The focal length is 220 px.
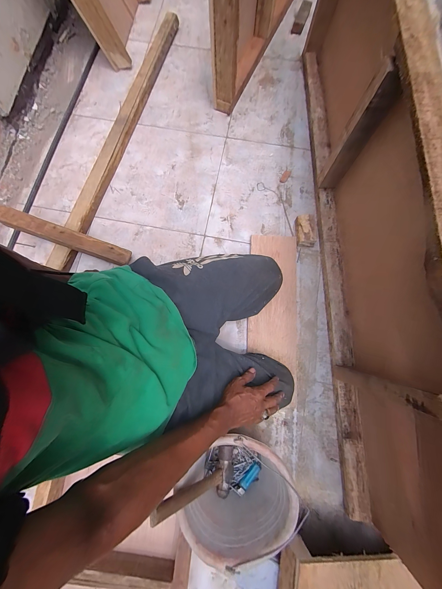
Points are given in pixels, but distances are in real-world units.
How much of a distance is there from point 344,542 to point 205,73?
1611 millimetres

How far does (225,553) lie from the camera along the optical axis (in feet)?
1.544

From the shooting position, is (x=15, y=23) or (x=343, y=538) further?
(x=15, y=23)

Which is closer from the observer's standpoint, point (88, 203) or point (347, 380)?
point (347, 380)

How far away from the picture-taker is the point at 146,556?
0.585 meters

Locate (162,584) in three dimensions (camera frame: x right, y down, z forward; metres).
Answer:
(-0.141, 0.694, 0.537)

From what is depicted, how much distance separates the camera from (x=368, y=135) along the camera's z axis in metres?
0.554

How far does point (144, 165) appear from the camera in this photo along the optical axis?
82.5 cm

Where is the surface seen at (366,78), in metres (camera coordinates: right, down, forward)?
(0.468, -0.693, 0.719)

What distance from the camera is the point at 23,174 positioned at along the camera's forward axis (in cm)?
83.1

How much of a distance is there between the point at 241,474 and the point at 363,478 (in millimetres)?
326

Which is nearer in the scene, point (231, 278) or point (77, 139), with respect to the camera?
point (231, 278)

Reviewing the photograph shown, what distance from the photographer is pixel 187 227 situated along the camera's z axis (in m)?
0.772

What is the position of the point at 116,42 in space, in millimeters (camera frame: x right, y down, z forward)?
(-391, -946, 840)

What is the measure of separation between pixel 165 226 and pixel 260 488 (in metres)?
0.831

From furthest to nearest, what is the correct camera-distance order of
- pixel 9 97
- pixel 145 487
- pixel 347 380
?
pixel 9 97 → pixel 347 380 → pixel 145 487

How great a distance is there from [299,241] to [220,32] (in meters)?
0.631

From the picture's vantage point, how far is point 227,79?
74.5cm

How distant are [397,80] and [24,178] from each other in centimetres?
113.7

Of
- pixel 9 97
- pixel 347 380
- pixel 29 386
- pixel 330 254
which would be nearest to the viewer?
pixel 29 386

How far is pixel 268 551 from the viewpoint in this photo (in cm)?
46.4

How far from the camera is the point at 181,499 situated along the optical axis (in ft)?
1.511

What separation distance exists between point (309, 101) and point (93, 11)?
804 millimetres
